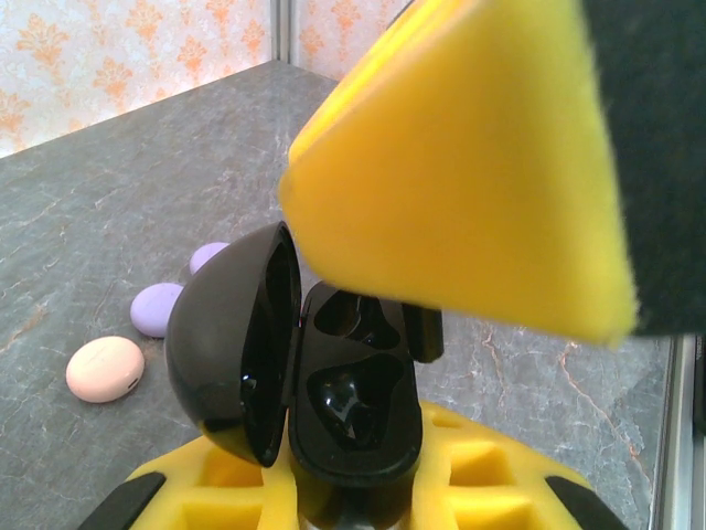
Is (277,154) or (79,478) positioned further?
(277,154)

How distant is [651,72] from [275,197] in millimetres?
482

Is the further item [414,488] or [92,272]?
[92,272]

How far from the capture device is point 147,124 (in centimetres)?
58.8

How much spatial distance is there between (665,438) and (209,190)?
1.590 ft

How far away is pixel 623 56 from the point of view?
3.1 cm

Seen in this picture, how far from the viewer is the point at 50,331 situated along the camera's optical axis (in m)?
0.339

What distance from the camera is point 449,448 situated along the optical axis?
2.64 inches

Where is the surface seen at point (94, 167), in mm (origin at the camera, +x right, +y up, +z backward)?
(-297, 116, -504)

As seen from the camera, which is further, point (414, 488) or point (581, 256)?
point (414, 488)

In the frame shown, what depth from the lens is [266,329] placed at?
0.064 meters

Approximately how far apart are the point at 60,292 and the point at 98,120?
0.344 metres

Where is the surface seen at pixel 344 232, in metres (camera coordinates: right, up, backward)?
(0.000, 0.004, -0.051)

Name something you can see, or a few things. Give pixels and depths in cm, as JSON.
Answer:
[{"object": "lilac case", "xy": [158, 308], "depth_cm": 34.2}, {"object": "lid", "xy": [232, 342], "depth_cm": 5.6}, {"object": "black earbud", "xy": [424, 330], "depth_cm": 7.8}, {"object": "black charging case", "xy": [353, 399], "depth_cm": 7.0}, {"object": "pink case", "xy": [106, 368], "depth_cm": 30.0}]

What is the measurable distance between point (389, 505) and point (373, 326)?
3.1 centimetres

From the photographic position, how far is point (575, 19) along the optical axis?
3.0cm

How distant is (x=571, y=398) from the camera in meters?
0.345

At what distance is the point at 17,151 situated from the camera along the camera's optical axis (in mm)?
530
